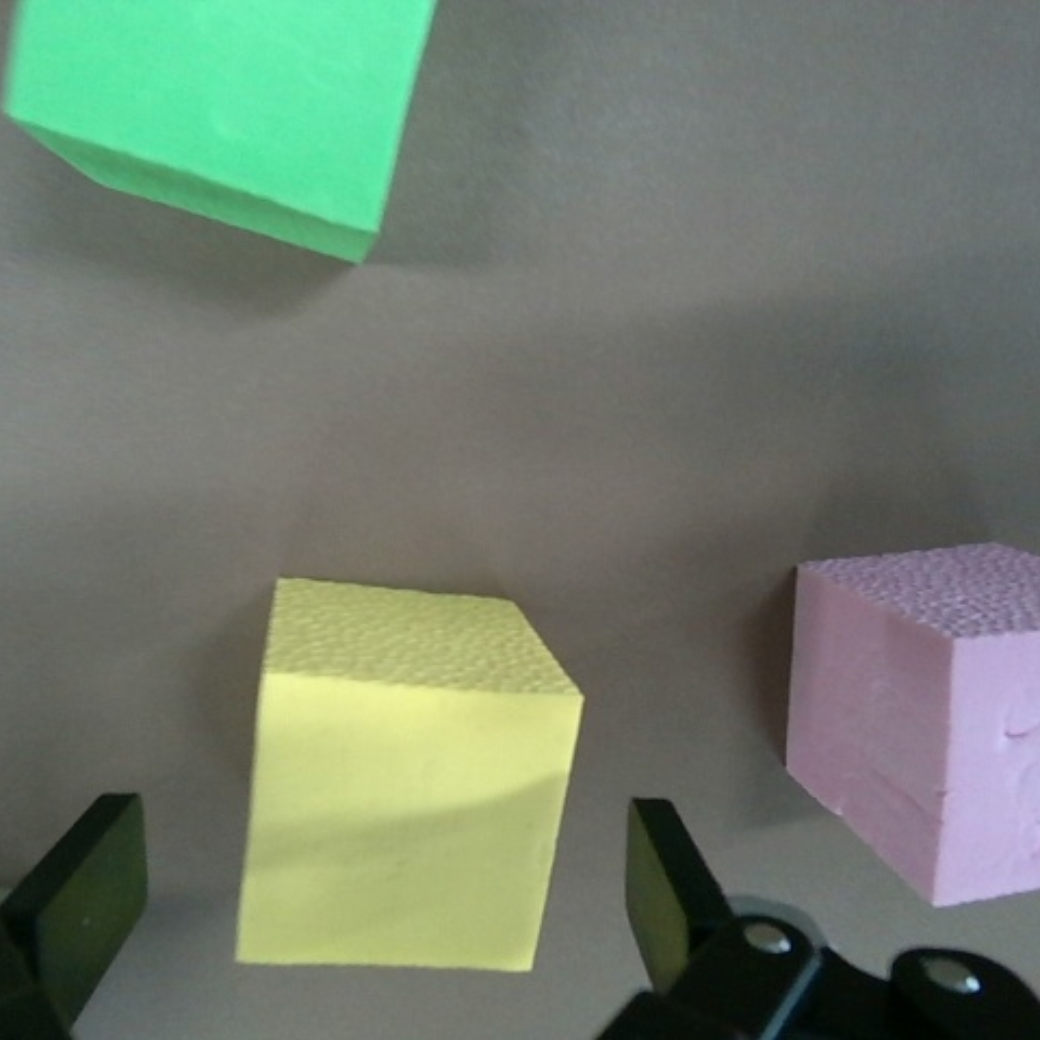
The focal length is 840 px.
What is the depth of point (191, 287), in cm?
19.0
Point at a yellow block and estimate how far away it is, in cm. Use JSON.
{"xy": [419, 716], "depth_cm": 15.1}
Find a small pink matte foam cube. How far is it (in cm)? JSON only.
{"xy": [958, 709], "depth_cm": 17.4}
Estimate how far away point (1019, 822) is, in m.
0.18
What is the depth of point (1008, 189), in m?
0.21
